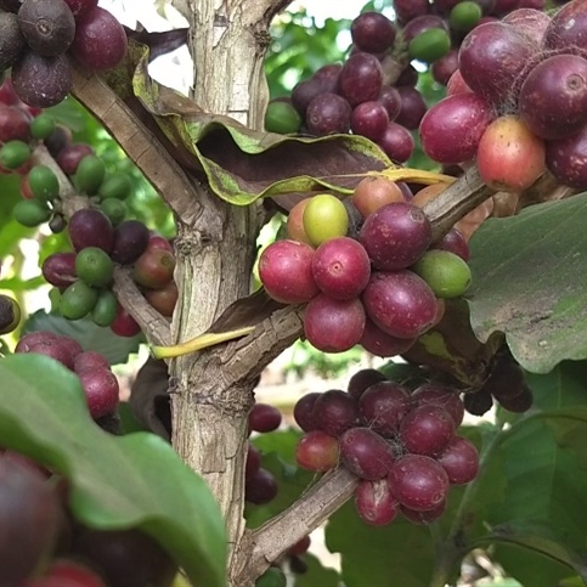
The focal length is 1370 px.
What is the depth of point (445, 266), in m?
0.275
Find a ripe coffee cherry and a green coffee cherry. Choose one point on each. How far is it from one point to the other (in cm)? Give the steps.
Ripe coffee cherry: at (559, 96), depth ≈ 24.5 cm
Green coffee cherry: at (444, 272), depth ≈ 27.5 cm
Gap across the image ≈ 3.4 cm
Depth gap = 27.5 − 24.5 = 3.0 cm
Straight-line distance = √(gap across the image² + depth gap²) = √(3.4² + 3.0²) = 4.5 cm
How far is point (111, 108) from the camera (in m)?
0.289
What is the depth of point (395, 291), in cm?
27.1
